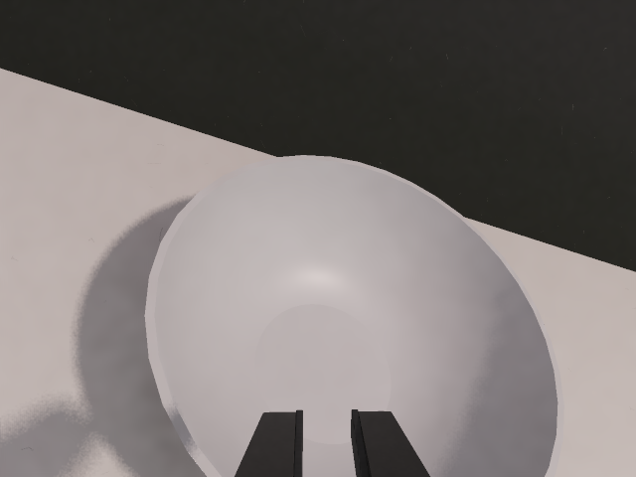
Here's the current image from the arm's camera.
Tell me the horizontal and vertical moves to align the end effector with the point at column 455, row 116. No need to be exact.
For a straight-on approach to the point at column 455, row 116, shift the end effector 131 millimeters right and 56 millimeters up.
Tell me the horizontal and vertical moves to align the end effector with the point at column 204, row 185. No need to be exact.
For a straight-on approach to the point at column 204, row 185, shift the end effector 63 millimeters left and 19 millimeters up.
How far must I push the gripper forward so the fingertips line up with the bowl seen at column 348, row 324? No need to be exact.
Counting only the direction the gripper points, the bowl seen at column 348, row 324 is ahead of the jaw tips by 148 millimeters.
